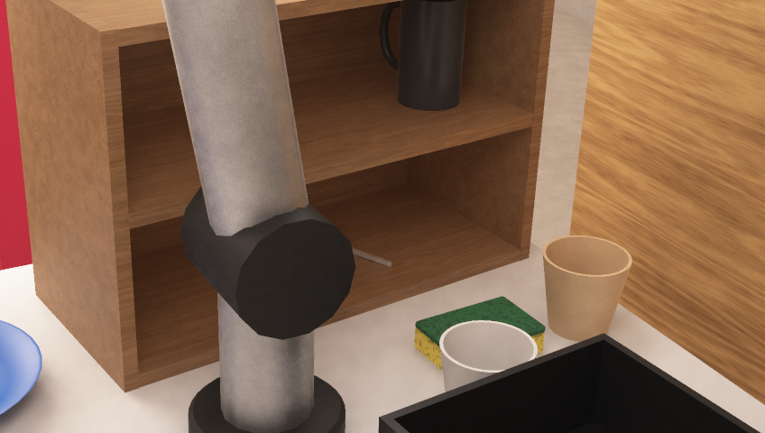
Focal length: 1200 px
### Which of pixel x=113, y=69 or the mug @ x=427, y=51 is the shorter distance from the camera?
pixel x=113, y=69

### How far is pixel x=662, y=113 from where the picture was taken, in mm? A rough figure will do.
1424

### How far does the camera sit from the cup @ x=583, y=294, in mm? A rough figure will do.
1106

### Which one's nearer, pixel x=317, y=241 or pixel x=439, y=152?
pixel x=317, y=241

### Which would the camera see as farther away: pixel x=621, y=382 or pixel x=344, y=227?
pixel x=344, y=227

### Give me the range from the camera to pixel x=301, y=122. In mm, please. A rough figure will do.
1165

